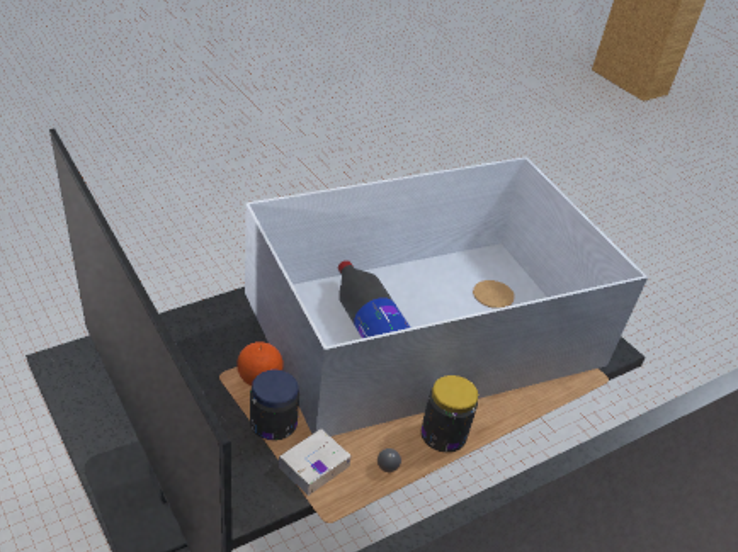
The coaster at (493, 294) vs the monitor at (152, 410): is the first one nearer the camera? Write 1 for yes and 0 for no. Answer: 0
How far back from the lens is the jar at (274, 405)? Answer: About 1.29 m.
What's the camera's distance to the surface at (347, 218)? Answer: Looks like 1.61 m.
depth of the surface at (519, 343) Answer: About 1.42 m.
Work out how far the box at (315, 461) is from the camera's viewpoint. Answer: Depth: 1.29 m.
